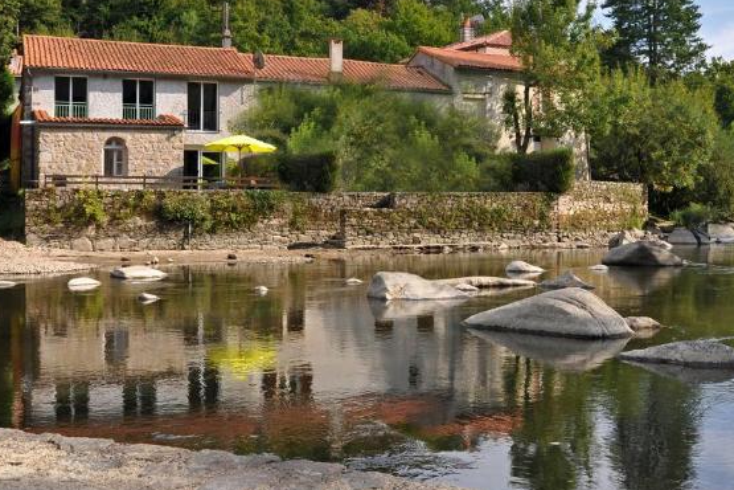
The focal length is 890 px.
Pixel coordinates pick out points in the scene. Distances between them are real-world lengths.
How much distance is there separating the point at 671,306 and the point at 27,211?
828 inches

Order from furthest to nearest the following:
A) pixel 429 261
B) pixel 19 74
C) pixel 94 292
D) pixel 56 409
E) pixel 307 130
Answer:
pixel 19 74, pixel 307 130, pixel 429 261, pixel 94 292, pixel 56 409

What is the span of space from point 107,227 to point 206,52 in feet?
45.9

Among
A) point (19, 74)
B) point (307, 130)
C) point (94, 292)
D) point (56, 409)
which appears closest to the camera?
point (56, 409)

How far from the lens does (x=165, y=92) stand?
128 ft

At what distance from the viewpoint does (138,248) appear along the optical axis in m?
31.0

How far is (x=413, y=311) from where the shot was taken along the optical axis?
55.1 ft

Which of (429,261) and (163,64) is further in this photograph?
(163,64)

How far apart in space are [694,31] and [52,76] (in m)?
48.5

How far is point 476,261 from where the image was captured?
29998 millimetres

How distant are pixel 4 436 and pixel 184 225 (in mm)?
24168

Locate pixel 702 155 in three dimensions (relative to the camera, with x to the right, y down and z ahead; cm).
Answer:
(1733, -460, 4458)

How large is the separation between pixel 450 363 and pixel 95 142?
28.1m

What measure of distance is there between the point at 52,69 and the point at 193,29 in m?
21.9

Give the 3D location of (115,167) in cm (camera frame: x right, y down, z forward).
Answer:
(-1014, -318, 3722)

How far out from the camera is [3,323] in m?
15.5

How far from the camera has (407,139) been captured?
3906 centimetres

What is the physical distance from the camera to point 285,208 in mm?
33293

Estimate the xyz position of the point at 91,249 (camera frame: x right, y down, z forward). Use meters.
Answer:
(-8.98, 0.11, 30.32)

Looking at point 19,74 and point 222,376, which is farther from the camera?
point 19,74

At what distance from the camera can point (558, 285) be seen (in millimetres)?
20059

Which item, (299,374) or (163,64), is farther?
(163,64)

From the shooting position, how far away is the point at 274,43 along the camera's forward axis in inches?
2410
